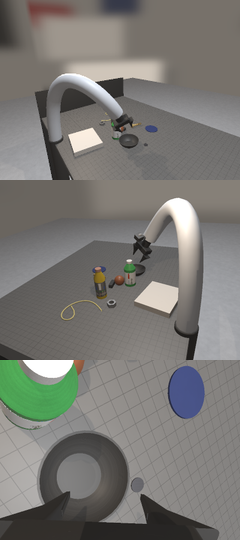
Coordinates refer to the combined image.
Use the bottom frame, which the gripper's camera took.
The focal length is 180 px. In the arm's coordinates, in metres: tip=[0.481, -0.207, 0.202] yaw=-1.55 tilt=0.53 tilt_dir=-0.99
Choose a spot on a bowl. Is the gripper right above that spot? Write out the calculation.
Bowl: pixel (84, 475)
Spot straight below the gripper: (72, 477)
Offset right in the image ≈ 0.018 m
Offset up in the image ≈ 0.003 m
Image right, in the arm's axes = (cos(yaw), sin(yaw)) = (cos(-1.55), sin(-1.55)) = (0.021, -1.000)
Image up, in the arm's axes = (-sin(yaw), cos(yaw)) = (1.000, 0.021)
Move = offset right · image right + offset up · image up = 0.018 · (0.021, -1.000) + 0.003 · (1.000, 0.021) = (0.003, -0.018) m
New position = tip + move = (0.481, -0.207) + (0.003, -0.018) = (0.484, -0.225) m
Distance to move = √(0.003² + (-0.018)²) = 0.018 m
Lined up (within 0.02 m)? 0.018 < 0.02, so yes
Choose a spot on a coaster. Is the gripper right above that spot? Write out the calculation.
Coaster: pixel (186, 392)
Spot straight below the gripper: (72, 477)
Offset right in the image ≈ 0.208 m
Offset up in the image ≈ 0.149 m
Image right, in the arm's axes = (cos(yaw), sin(yaw)) = (cos(-1.55), sin(-1.55)) = (0.021, -1.000)
Image up, in the arm's axes = (-sin(yaw), cos(yaw)) = (1.000, 0.021)
Move = offset right · image right + offset up · image up = 0.208 · (0.021, -1.000) + 0.149 · (1.000, 0.021) = (0.153, -0.205) m
New position = tip + move = (0.481, -0.207) + (0.153, -0.205) = (0.634, -0.412) m
Distance to move = √(0.153² + (-0.205)²) = 0.256 m
Lined up (within 0.02 m)? 0.256 ≥ 0.02, so no
